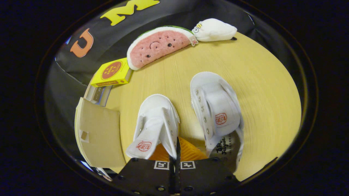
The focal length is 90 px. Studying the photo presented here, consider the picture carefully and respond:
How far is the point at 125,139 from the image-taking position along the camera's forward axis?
24.3 cm

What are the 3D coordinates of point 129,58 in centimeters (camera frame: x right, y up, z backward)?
(-19.5, 19.4, -28.3)

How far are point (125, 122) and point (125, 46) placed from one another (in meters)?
0.611

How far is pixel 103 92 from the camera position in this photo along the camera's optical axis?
38.0 cm

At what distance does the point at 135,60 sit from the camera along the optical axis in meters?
0.288

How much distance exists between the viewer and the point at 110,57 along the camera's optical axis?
0.479 meters

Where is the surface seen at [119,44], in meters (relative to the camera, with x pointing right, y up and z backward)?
(-0.429, 0.476, -0.401)

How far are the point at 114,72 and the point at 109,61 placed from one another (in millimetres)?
379

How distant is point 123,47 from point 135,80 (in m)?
0.429

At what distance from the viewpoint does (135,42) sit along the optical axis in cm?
23.0

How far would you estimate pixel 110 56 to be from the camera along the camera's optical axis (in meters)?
0.470

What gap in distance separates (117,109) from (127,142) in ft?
0.569

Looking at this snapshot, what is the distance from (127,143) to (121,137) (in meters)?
0.050

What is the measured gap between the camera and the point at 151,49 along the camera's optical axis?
25.8cm

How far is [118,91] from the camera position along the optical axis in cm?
36.5

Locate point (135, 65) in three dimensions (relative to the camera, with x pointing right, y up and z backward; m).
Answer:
(-0.177, 0.165, -0.316)

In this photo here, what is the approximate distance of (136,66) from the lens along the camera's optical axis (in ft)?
1.058
